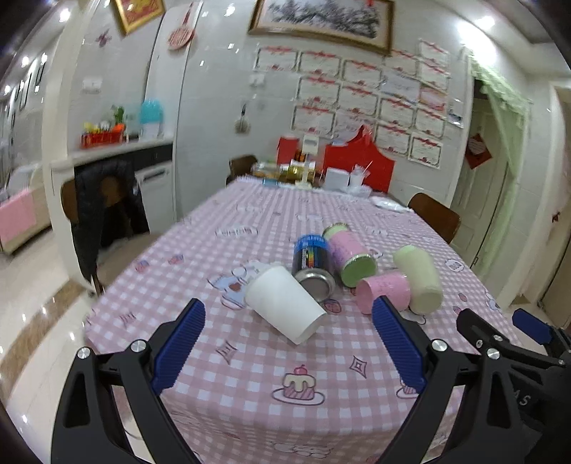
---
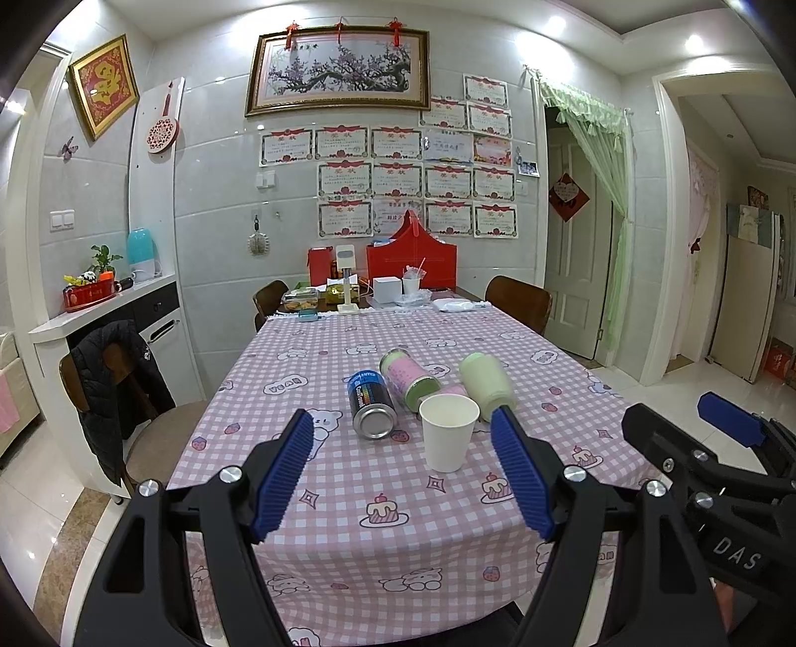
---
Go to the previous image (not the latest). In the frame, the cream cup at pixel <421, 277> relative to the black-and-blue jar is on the right.
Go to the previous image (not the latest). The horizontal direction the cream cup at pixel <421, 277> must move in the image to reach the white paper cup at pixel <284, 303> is left.
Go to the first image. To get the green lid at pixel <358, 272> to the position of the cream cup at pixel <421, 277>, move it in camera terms 10.3 centimeters to the right, 0.8 centimeters down and 3.8 centimeters back.
